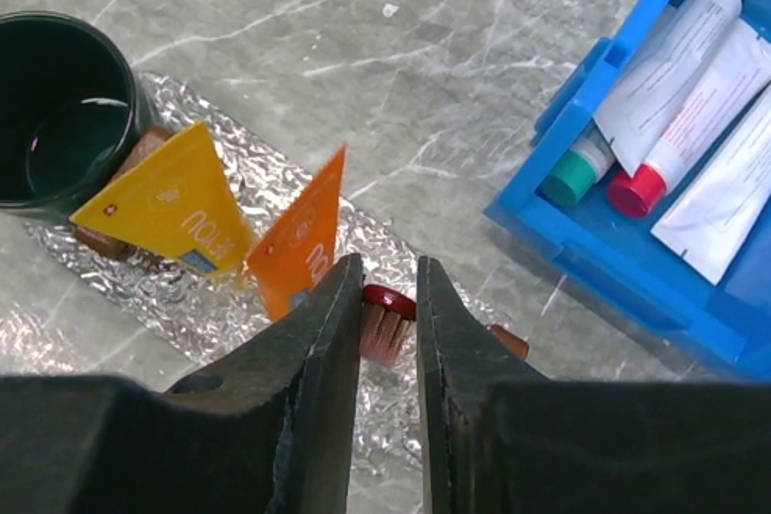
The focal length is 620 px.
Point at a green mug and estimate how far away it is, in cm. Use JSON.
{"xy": [30, 107], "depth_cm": 31.5}
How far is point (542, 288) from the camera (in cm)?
35.1
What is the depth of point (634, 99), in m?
0.332
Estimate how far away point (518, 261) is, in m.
0.353
